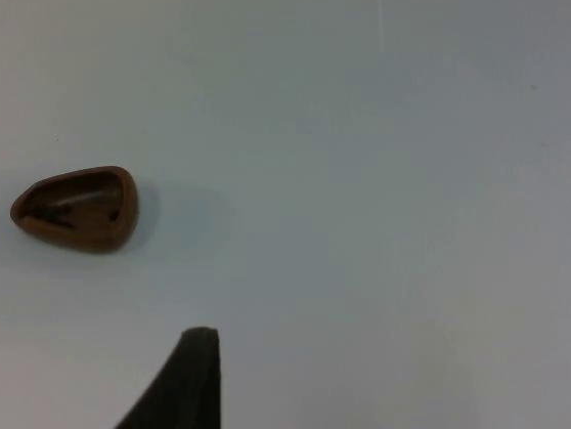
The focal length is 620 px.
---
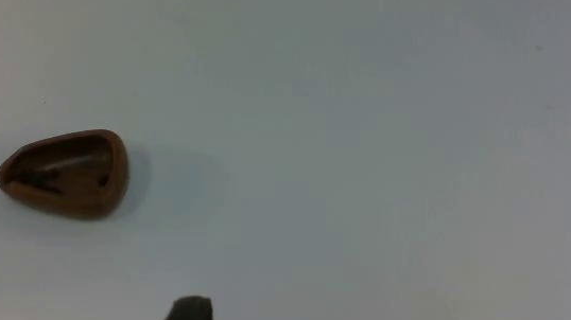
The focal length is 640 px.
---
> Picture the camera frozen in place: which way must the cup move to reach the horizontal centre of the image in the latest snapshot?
right
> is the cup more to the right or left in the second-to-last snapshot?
left
